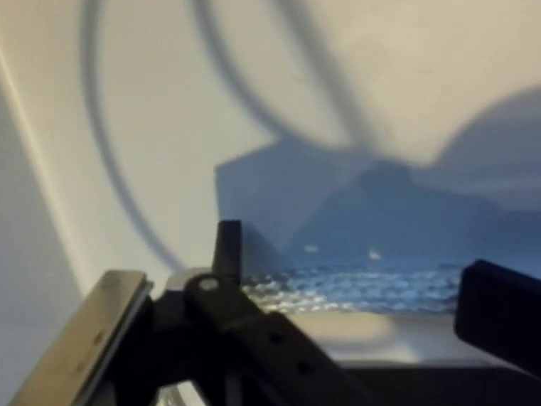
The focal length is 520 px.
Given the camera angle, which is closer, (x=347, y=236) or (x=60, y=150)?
(x=347, y=236)

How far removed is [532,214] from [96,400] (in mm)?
114

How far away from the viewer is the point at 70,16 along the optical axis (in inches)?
6.47

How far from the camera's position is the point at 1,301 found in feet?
0.633

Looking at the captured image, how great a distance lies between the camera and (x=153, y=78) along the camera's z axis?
0.534ft

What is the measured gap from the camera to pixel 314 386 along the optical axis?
83mm

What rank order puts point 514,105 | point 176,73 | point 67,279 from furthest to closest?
point 67,279 → point 176,73 → point 514,105

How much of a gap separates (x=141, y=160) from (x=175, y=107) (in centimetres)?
2.7

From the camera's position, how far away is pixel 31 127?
0.193m

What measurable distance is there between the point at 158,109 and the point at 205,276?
6.7 cm

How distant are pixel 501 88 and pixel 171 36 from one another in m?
0.092

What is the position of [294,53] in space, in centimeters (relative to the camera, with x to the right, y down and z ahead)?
(0.7, -4.1, 14.2)

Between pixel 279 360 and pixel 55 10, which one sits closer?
pixel 279 360

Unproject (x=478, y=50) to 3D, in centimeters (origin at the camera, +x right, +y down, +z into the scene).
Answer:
(4.9, -3.7, 12.5)

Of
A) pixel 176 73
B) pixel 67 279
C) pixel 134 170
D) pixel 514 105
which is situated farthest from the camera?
pixel 67 279

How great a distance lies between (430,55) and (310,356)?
8.1 centimetres

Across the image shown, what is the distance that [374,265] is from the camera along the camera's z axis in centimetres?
16.4

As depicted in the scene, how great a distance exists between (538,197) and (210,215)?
0.329 feet

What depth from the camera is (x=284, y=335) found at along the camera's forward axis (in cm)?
9.8

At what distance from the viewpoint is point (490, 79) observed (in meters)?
0.127

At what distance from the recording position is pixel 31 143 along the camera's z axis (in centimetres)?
19.6

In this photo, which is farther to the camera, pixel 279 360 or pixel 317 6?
pixel 317 6

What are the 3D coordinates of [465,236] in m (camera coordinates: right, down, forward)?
(0.055, 0.009, 0.148)
